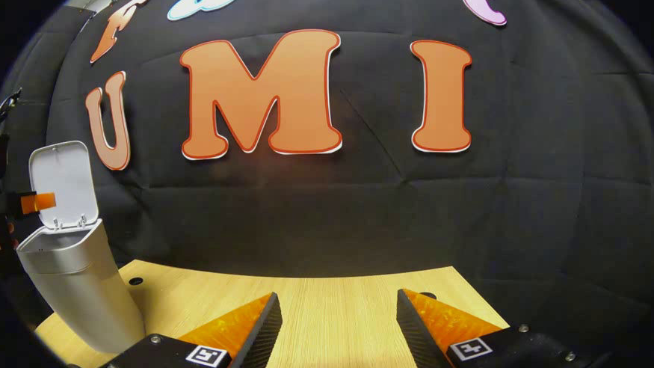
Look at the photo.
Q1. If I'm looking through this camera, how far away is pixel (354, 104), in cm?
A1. 48.2 centimetres.

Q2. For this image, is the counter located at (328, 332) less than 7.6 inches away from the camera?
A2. No.

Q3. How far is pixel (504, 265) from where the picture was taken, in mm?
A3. 606 millimetres.

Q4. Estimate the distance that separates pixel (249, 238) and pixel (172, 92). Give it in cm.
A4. 46.2 centimetres.

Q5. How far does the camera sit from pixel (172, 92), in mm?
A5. 451 millimetres.

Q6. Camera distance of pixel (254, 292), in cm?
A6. 53.2 centimetres.

